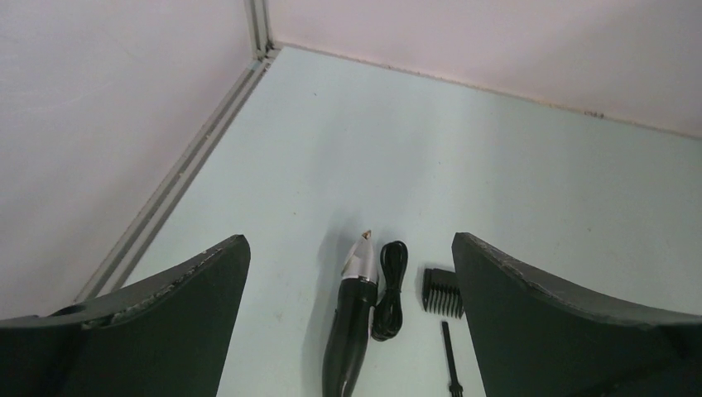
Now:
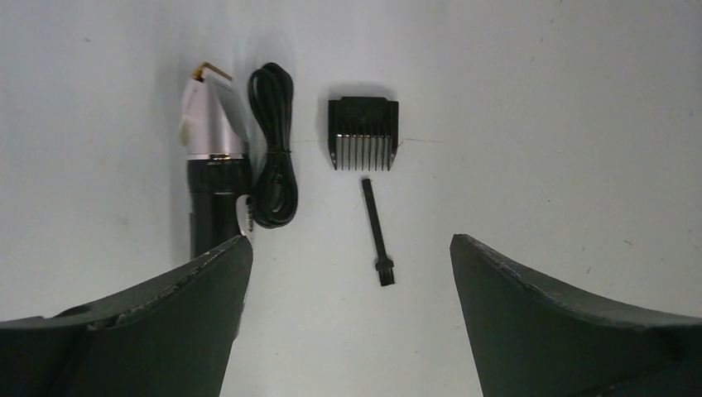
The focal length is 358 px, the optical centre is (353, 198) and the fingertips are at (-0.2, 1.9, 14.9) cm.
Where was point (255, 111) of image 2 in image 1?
[383, 266]
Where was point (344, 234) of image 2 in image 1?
[428, 358]
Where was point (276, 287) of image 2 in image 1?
[373, 389]
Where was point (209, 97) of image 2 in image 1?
[367, 247]
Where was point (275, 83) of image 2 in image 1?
[400, 250]
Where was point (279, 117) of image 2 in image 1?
[399, 270]
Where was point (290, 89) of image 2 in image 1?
[406, 256]
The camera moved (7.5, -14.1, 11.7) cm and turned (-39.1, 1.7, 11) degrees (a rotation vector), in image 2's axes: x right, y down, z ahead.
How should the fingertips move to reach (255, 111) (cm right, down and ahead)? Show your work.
Match in image 1: (383, 266)
Lens distortion: small
With the camera's turn undone = (383, 266) rotated by (39.1, -1.7, -11) degrees = (363, -1)
Shift in y = -1 - 111 = -112 px
Pixels from centre = -1 - 198 = -199 px
Depth = (focal length × move down - pixels from centre × move ahead) / shift = (358 × (-14.1) - (-199) × 11.7) / (-112) = (-5047.8 - (-2328.3)) / (-112) = -2719.5 / (-112) = 24.3 cm
Right of the camera = (x - centre x) × depth / focal length = (255 - 353) × 24.3 / 358 = -6.7 cm
Down from the camera = (y - centre y) × depth / focal length = (111 - 198) × 24.3 / 358 = -5.9 cm
From the fingertips = (right, down, depth) - fingertips = (-6.7, -5.9, 24.3) - (-0.2, 1.9, 14.9) = (-6.5, -7.8, 9.4) cm
Between the fingers? no
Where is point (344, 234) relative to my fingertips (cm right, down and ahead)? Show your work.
Match in image 1: (428, 358)
Lens distortion: small
With the camera's turn undone = (428, 358) rotated by (39.1, -1.7, -11) degrees = (418, 88)
Shift in y = 88 - 234 = -146 px
Pixels from centre = 88 - 198 = -110 px
Depth = (focal length × move down - pixels from centre × move ahead) / shift = (358 × (-14.1) - (-110) × 11.7) / (-146) = (-5047.8 - (-1287)) / (-146) = -3760.8 / (-146) = 25.8 cm
Right of the camera = (x - centre x) × depth / focal length = (344 - 353) × 25.8 / 358 = -0.6 cm
Down from the camera = (y - centre y) × depth / focal length = (234 - 198) × 25.8 / 358 = 2.6 cm
From the fingertips = (right, down, depth) - fingertips = (-0.6, 2.6, 25.8) - (-0.2, 1.9, 14.9) = (-0.4, 0.7, 10.9) cm
Between the fingers? no
